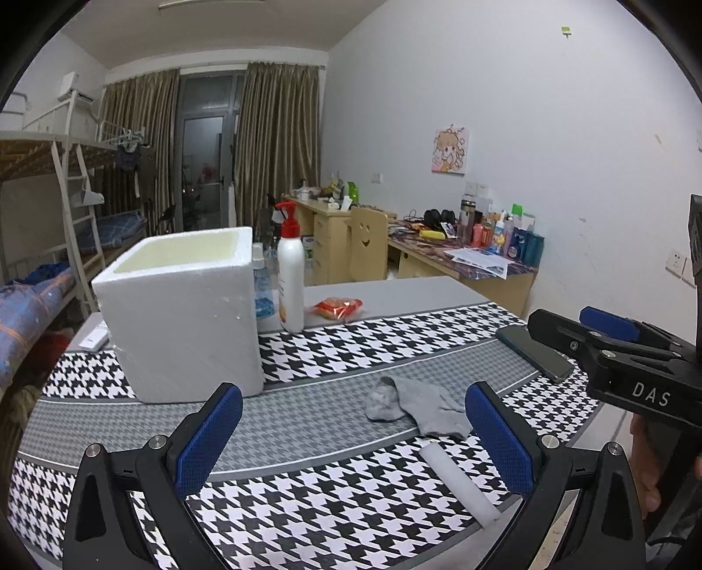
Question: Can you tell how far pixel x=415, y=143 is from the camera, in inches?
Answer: 65.3 in

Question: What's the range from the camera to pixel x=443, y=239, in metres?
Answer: 1.210 m

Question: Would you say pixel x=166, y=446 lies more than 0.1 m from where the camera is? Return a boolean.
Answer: false

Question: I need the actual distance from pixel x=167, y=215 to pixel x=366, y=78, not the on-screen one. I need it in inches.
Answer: 96.0 in

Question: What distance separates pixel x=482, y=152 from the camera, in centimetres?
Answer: 118.0 cm

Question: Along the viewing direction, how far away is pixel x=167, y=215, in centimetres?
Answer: 212.7 cm

